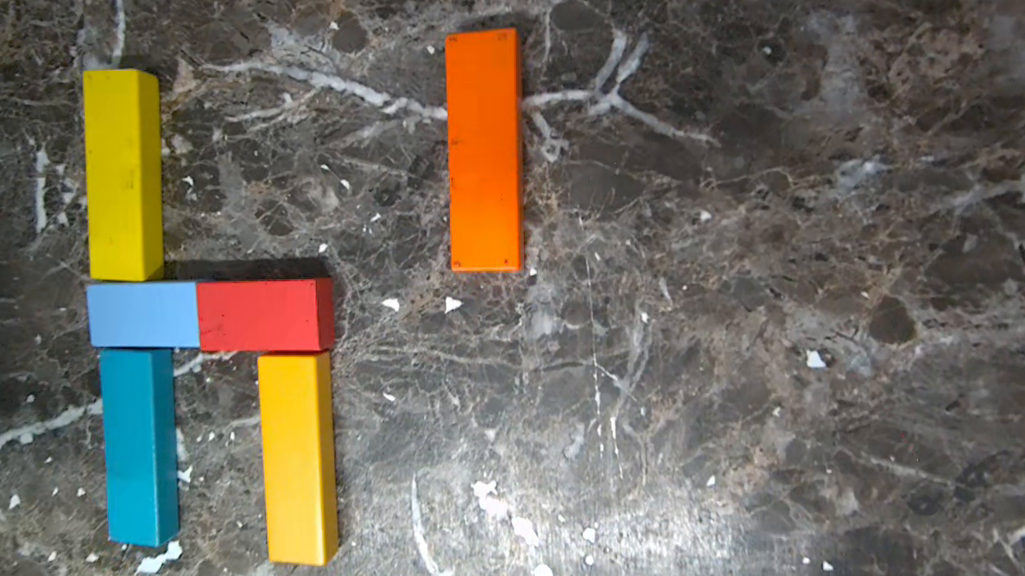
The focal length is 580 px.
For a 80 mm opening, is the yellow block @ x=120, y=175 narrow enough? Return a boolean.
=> True
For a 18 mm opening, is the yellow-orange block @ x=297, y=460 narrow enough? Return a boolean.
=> False
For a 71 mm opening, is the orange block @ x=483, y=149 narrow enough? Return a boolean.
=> True
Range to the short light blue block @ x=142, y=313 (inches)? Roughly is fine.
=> 11 in.
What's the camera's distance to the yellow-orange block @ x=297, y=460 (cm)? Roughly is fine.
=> 26 cm.
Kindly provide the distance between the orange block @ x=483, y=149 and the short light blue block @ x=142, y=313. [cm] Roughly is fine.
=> 18 cm.
